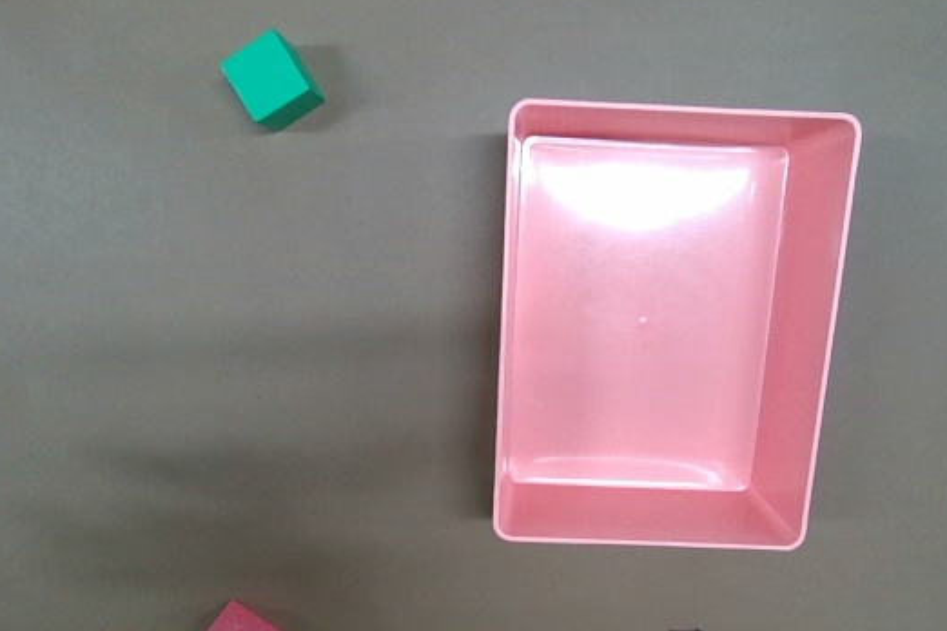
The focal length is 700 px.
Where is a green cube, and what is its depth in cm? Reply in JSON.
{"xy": [267, 80], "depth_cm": 51.2}
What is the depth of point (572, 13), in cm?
54.6
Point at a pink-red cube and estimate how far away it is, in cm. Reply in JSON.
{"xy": [238, 619], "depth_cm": 65.0}
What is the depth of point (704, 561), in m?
0.652
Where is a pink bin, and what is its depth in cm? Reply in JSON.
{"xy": [824, 329], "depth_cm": 51.4}
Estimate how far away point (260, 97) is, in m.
0.515
